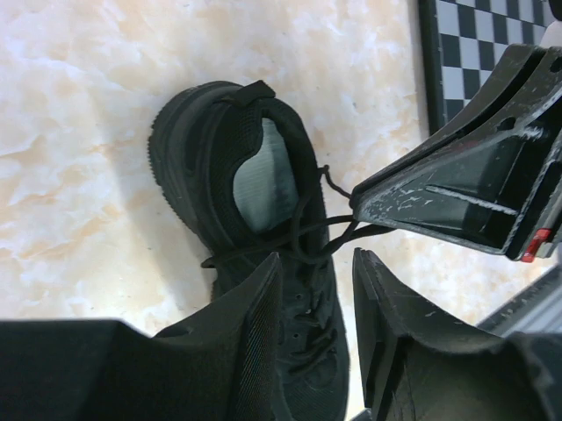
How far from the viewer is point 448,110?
40.7cm

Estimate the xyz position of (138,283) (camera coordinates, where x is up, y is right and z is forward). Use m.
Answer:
(-0.052, -0.099, 0.278)

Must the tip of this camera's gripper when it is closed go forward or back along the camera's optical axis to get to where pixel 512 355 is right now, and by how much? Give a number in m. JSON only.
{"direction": "back", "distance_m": 0.118}

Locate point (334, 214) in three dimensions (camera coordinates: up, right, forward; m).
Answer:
(-0.004, 0.051, 0.359)

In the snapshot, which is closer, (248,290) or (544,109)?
(248,290)

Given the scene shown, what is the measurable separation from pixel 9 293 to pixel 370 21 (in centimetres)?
37.4

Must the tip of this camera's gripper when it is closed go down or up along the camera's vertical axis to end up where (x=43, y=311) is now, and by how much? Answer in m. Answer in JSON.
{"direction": "down", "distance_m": 0.044}

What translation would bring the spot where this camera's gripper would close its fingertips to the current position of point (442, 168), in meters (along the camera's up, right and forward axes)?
(0.040, 0.062, 0.029)

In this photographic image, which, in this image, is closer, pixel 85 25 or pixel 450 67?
pixel 85 25

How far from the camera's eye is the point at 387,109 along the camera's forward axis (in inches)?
15.32

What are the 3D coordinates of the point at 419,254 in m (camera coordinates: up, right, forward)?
(-0.051, 0.158, 0.417)

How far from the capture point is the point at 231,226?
0.714ft

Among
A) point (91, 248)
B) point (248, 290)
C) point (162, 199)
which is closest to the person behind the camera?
point (248, 290)

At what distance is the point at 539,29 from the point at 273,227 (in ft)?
1.707

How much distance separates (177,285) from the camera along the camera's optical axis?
0.291 m

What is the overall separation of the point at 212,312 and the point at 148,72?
0.785 ft

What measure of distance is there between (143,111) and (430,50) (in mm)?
305

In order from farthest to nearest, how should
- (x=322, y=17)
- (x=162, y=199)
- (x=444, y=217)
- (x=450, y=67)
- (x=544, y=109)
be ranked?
(x=450, y=67), (x=322, y=17), (x=162, y=199), (x=444, y=217), (x=544, y=109)

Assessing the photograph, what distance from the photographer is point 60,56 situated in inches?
9.99

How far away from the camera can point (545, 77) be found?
158 mm

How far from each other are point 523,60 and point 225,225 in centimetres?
17.7

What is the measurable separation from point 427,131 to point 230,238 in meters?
0.299

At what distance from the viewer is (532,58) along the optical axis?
173 mm

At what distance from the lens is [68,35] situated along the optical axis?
255 mm

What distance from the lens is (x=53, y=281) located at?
25.4cm

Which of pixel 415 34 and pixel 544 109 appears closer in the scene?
pixel 544 109

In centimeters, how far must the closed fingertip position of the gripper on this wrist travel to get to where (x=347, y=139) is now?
23.9
